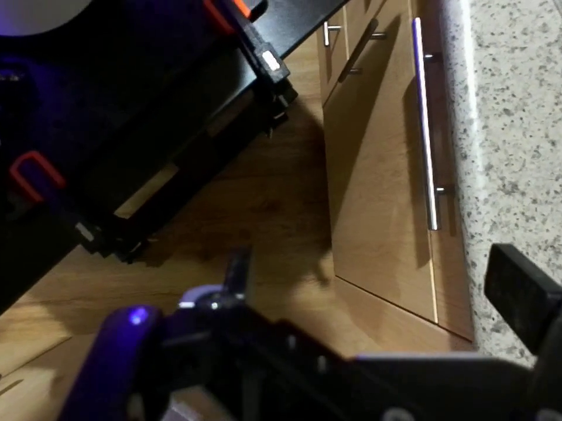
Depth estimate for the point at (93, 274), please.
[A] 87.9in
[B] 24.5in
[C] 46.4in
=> [C]
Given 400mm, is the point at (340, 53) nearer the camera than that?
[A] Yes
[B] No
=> [B]
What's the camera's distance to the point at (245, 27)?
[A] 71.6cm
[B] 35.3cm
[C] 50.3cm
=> [B]
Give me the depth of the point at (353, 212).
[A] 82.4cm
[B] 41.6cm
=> [A]
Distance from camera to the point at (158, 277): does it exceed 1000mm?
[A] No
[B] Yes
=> [B]
